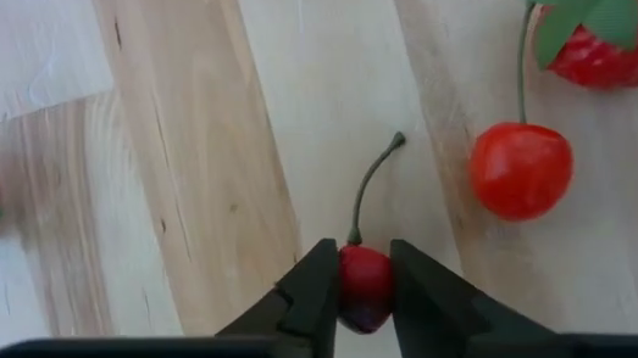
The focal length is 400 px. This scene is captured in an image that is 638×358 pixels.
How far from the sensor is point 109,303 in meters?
0.12

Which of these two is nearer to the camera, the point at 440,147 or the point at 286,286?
the point at 286,286

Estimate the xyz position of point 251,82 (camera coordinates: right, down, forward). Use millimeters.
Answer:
(-20, -29, 117)

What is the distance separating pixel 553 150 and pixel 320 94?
63 mm

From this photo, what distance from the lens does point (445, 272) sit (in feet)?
0.27

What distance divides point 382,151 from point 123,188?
80 mm

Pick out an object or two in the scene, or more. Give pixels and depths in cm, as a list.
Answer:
- strawberry [615,20]: 8.2 cm
- small red cherry [366,279]: 9.7 cm
- stem [362,190]: 11.5 cm

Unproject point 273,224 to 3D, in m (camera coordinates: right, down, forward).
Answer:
(-0.013, 0.014, 0.118)

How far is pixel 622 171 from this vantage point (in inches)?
4.28

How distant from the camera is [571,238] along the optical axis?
4.35 inches

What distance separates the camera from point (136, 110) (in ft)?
0.40

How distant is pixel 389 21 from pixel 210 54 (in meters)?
0.05

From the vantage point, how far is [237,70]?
0.12 m

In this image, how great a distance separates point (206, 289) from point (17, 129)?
7.8cm

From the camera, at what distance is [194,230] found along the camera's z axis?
0.395 feet

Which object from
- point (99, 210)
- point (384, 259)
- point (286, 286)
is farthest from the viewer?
point (99, 210)

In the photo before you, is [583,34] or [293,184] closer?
[583,34]

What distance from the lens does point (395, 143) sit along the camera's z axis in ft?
0.37
